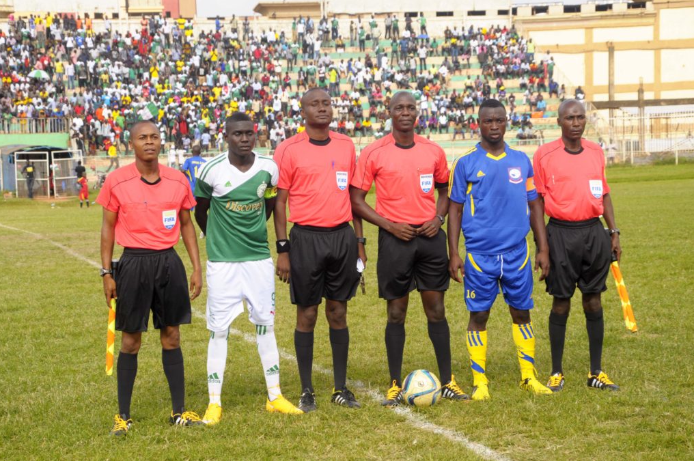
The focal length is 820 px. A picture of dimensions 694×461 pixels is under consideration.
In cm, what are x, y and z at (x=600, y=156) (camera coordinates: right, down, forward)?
(220, -64, 715)

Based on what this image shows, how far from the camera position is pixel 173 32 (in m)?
50.7

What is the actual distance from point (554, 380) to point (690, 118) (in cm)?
3788

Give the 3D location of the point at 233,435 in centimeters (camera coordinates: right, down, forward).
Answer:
(-82, 147, 591)

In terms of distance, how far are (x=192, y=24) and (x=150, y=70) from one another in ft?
23.2

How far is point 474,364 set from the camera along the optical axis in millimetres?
6786

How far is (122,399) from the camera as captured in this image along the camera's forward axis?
20.3 feet

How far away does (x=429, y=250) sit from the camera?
21.9 ft

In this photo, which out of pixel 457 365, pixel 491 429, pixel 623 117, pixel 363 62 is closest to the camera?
pixel 491 429

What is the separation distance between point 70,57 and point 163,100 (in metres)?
7.34

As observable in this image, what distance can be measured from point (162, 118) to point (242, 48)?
39.8 ft

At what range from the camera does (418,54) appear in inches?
2046

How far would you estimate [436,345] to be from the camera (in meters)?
6.90

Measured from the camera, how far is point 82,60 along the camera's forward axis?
1777 inches

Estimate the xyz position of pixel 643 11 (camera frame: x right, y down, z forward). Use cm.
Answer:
(2305, -1703, 6399)

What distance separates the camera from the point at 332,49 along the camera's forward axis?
5304 cm

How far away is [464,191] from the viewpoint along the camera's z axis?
22.3 feet

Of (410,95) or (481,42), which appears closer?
(410,95)

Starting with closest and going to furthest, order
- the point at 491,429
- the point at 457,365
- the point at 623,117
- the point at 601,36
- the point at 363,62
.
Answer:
the point at 491,429 → the point at 457,365 → the point at 623,117 → the point at 363,62 → the point at 601,36

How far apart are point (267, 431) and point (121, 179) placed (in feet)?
7.07

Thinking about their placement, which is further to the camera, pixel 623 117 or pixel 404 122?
pixel 623 117

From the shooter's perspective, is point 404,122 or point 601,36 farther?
point 601,36

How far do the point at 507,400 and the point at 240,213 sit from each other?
2555mm
